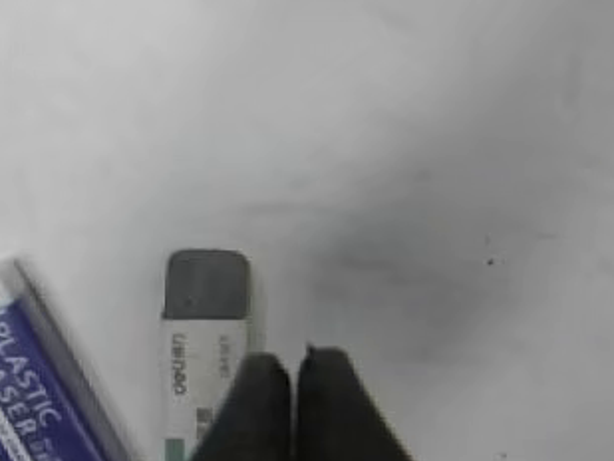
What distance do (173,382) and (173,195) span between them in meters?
0.034

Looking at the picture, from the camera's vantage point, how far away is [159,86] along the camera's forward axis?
6.47 inches

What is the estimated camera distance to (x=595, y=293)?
179 millimetres

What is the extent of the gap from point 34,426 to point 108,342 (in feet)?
0.064

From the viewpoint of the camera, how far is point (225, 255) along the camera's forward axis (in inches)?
6.84

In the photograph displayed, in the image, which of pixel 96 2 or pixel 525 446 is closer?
pixel 96 2

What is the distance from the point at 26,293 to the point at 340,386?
3.42 inches

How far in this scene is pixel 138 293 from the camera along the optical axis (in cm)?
17.7

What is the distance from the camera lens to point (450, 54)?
0.536 ft

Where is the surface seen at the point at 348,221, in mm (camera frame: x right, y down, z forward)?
(7, -2, 173)

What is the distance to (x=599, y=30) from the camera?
0.162 meters

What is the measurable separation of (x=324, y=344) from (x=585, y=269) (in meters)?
0.049

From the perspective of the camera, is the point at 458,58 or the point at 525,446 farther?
the point at 525,446

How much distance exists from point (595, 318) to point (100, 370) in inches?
3.63

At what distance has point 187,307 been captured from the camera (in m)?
0.174

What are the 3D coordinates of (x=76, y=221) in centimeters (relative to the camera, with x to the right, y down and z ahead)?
(-4.1, -0.2, 17.2)

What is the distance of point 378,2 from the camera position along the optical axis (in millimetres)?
160

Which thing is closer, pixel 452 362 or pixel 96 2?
pixel 96 2

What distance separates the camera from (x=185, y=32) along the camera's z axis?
0.161 metres

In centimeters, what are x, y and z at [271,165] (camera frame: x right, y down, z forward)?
(-0.6, -1.1, 16.9)
